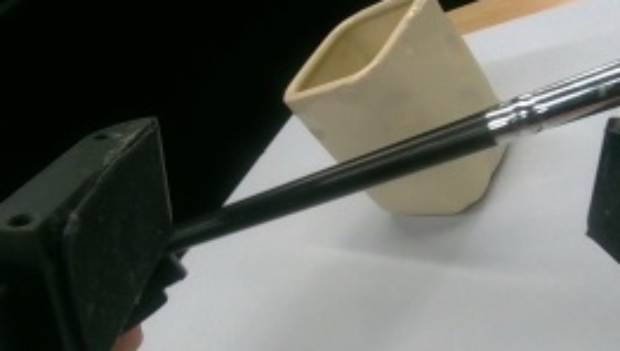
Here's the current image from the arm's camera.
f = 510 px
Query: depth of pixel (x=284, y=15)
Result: 118.3 centimetres.
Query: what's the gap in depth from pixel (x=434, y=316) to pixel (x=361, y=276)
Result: 5.9 centimetres.
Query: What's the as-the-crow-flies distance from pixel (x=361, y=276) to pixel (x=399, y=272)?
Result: 2.8 centimetres.
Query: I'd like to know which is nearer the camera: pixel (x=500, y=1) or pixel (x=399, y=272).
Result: Pixel (x=399, y=272).
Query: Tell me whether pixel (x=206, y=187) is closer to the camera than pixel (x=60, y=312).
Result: No.
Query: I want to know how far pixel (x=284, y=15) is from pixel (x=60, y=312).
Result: 117.8 centimetres.
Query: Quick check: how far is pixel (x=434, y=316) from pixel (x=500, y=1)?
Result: 37.3 centimetres.
